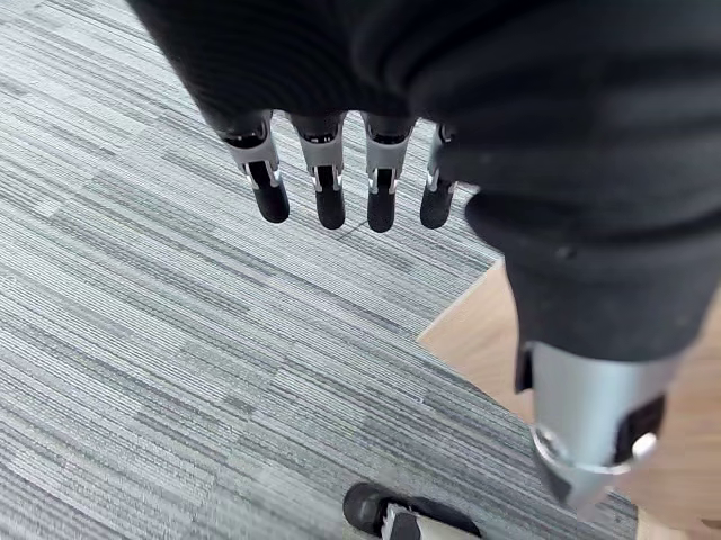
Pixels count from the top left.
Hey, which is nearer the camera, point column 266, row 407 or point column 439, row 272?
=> Point column 266, row 407.
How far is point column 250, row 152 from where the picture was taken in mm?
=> ~125 millimetres.
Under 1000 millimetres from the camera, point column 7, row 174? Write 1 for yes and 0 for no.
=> 1
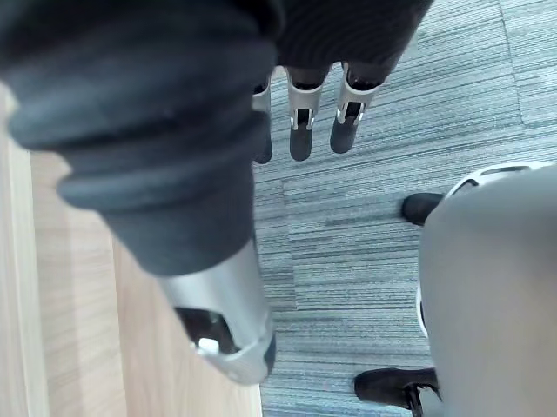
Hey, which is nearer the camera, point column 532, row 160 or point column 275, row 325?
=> Point column 532, row 160.
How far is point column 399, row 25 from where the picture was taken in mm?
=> ~66 millimetres.
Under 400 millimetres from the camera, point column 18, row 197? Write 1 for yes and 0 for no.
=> 1
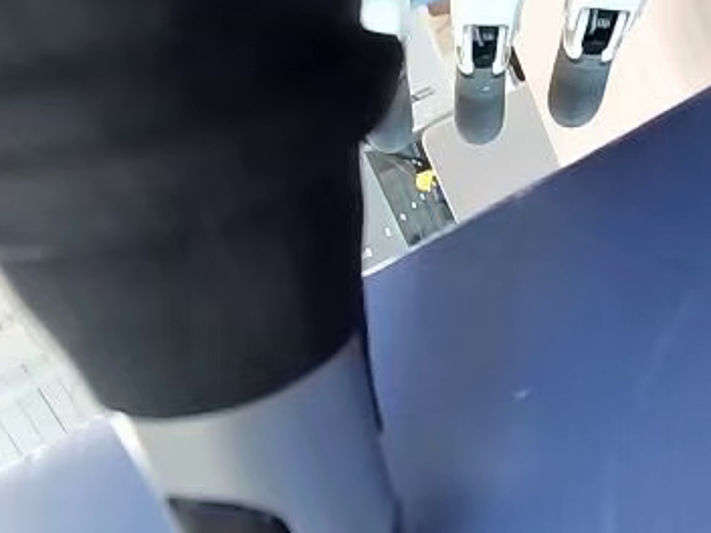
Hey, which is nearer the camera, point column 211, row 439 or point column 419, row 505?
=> Point column 211, row 439.
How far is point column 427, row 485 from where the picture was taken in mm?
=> ~102 millimetres.
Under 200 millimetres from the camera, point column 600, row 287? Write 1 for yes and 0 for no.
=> 1
